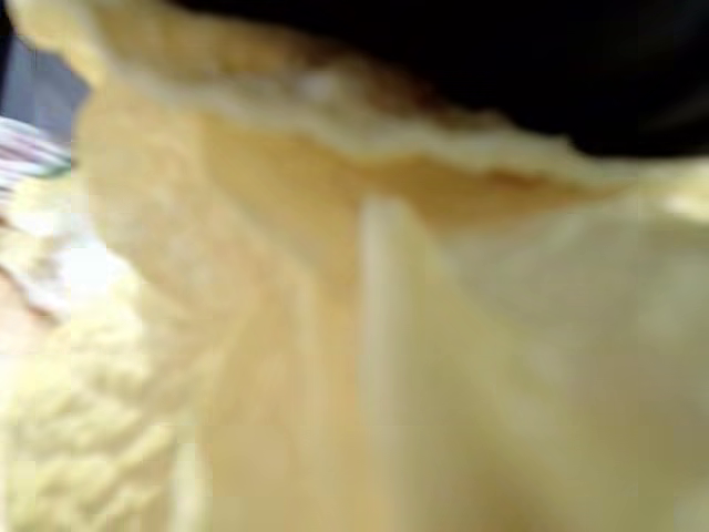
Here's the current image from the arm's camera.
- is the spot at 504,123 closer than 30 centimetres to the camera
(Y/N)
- Y
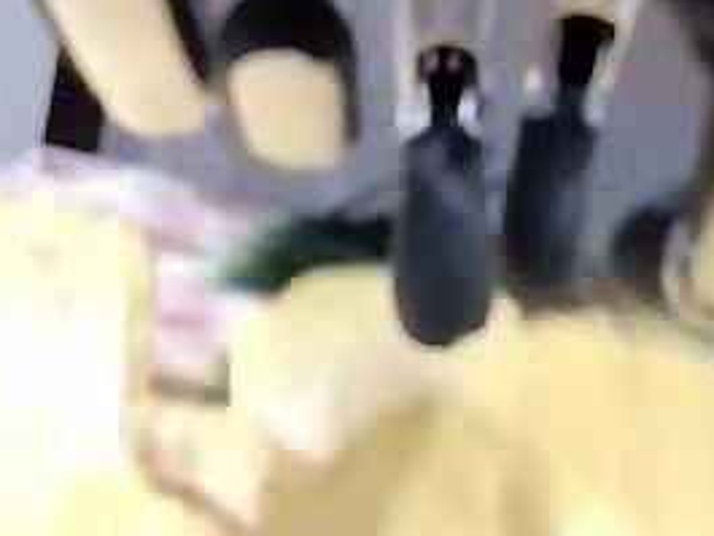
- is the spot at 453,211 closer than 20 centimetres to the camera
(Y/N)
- Y
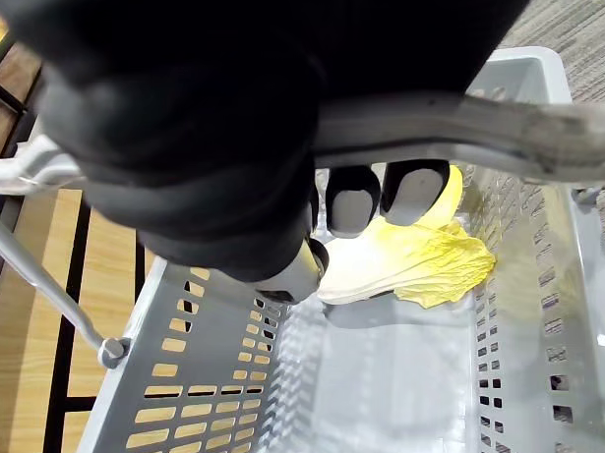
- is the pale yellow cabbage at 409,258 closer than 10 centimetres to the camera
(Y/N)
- N
